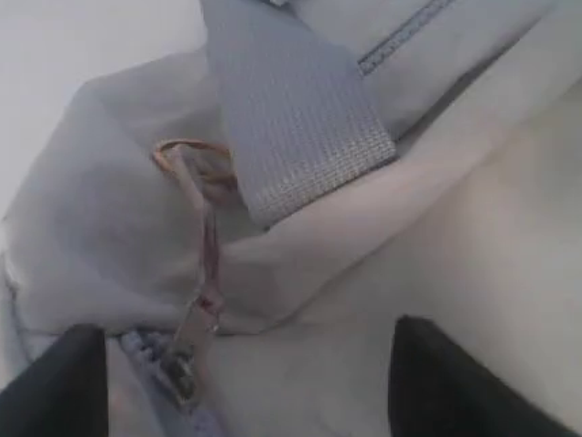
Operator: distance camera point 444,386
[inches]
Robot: 3.8 in
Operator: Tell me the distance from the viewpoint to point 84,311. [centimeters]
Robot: 15.6 cm
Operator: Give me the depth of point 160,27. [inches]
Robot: 11.8 in
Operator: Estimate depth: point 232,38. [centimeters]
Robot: 18.8 cm
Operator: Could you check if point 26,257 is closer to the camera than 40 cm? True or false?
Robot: True
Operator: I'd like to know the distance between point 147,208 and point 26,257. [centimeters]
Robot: 3.8 cm
